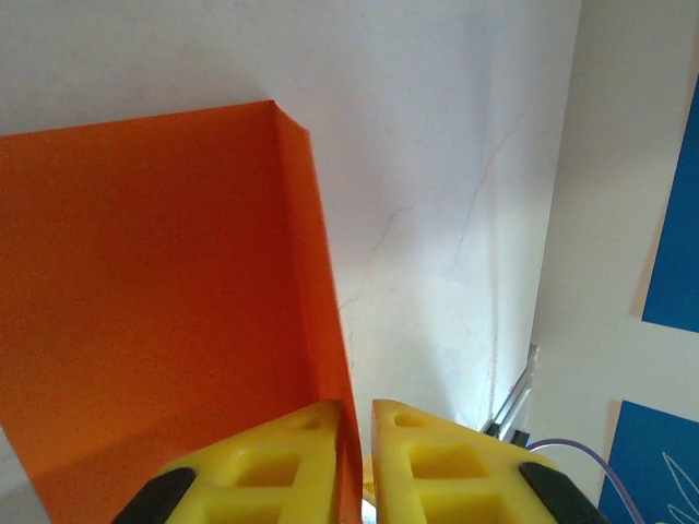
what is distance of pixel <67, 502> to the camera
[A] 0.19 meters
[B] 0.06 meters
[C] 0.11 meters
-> [C]
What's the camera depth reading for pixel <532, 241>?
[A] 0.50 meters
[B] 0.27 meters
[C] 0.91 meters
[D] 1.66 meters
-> [A]
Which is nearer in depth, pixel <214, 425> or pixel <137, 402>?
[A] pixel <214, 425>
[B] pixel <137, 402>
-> [B]
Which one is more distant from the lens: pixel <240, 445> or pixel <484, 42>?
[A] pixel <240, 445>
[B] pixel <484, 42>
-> [B]
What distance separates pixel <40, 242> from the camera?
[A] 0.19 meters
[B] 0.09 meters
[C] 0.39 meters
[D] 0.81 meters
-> [B]
